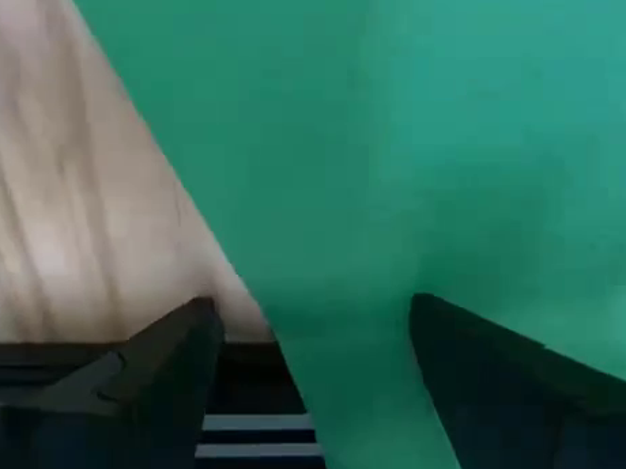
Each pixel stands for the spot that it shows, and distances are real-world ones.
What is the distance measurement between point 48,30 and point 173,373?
0.06m

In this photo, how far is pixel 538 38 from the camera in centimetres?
8.7

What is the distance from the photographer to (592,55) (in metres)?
0.09

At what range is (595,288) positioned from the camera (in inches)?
4.64

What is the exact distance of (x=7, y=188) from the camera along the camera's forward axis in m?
0.09

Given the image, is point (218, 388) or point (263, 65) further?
point (218, 388)

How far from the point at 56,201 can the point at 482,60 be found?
0.295 feet

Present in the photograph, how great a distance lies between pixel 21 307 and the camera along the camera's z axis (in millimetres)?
97

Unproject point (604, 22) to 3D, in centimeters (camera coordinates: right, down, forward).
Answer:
(5.4, -4.0, 8.7)

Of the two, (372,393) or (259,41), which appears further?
(372,393)

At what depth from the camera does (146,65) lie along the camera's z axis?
7.9 centimetres

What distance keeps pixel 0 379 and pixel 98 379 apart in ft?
0.19

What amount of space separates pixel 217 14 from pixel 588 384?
0.08 m

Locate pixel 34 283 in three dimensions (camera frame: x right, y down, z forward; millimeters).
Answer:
(-63, 11, 95)

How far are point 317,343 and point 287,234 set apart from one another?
31 millimetres

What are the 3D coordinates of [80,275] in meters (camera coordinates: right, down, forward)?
(-0.052, 0.009, 0.095)

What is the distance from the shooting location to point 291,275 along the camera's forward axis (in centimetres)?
10.3

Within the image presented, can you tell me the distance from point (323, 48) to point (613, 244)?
0.278 ft

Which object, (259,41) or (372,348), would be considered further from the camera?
(372,348)

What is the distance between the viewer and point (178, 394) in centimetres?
7.2

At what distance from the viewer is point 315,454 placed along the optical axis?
4.64 inches
